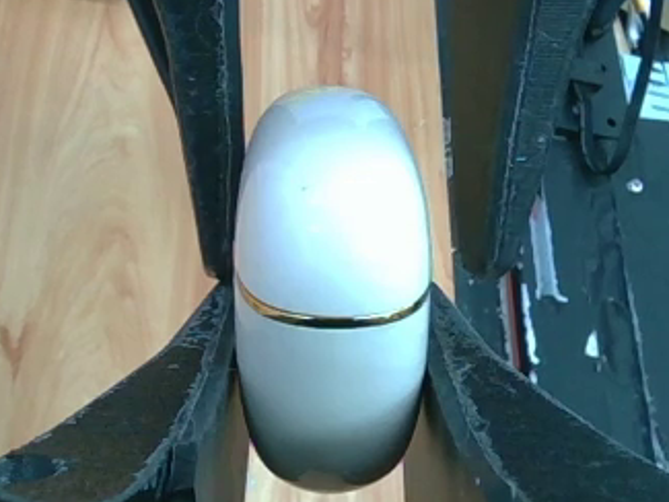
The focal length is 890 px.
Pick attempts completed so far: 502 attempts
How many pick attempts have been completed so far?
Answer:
502 attempts
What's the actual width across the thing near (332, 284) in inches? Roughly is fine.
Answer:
1
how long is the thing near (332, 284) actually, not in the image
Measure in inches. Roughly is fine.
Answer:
2
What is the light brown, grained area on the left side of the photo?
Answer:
It is a surface that looks like wood.
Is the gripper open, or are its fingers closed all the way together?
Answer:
It is open, with its fingers held apart.
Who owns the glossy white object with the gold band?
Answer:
I can't tell from the photo who owns it.
